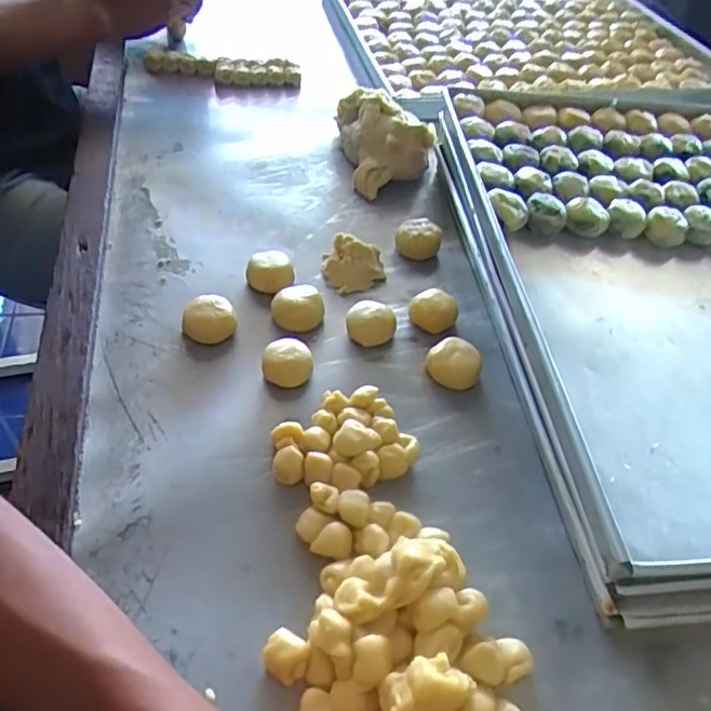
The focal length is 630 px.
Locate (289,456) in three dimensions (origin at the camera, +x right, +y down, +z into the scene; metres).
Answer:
(-0.042, 0.065, 0.403)

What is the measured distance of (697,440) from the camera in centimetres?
42.2

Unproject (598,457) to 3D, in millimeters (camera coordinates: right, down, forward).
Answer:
(153, 64, 397)

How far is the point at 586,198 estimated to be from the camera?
55.4 centimetres

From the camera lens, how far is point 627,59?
33.70 inches

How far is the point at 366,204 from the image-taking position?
618 mm

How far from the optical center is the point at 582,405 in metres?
0.420

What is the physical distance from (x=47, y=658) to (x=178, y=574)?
0.090 m

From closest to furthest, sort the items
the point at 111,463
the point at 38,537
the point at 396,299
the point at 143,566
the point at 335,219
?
the point at 38,537, the point at 143,566, the point at 111,463, the point at 396,299, the point at 335,219

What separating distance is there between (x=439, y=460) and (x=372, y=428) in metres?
0.053

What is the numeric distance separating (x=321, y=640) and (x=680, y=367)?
324 millimetres

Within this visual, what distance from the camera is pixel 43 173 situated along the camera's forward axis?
72.7cm

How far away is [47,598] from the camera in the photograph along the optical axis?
286 mm

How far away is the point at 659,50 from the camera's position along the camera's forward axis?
0.882 m

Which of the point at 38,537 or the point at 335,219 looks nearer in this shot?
the point at 38,537

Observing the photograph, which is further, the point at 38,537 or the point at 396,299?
the point at 396,299

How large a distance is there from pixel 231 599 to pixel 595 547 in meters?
0.208

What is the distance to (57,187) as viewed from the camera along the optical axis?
2.403 ft

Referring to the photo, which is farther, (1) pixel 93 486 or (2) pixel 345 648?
(1) pixel 93 486

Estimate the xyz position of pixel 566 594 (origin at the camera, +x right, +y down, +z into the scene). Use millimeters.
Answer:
(125, 142, 373)

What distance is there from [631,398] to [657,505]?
0.083 meters

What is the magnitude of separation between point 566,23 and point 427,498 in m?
0.824

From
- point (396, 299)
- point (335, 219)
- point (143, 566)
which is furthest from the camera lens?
point (335, 219)
